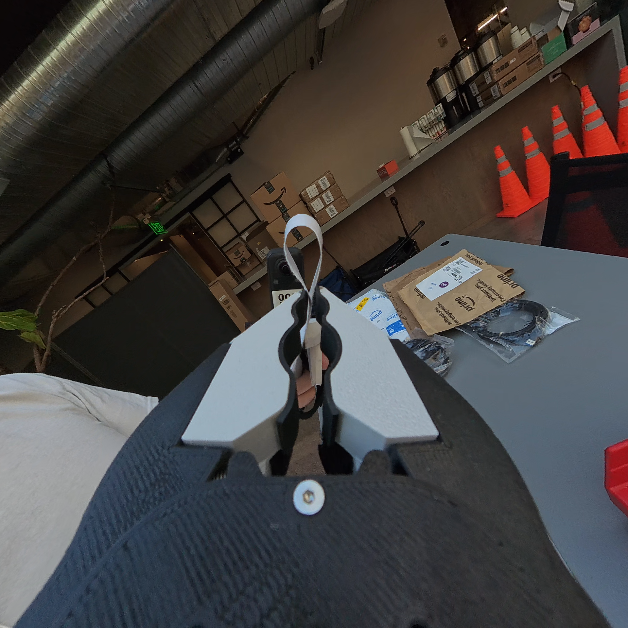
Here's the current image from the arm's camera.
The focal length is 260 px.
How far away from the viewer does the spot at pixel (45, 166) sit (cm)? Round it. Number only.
187
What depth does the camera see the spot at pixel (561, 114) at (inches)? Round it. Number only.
98
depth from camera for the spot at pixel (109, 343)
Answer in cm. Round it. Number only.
296
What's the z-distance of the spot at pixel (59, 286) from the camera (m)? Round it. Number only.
4.42
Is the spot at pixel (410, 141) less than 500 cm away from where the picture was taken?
Yes
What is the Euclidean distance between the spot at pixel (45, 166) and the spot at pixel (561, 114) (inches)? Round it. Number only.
172
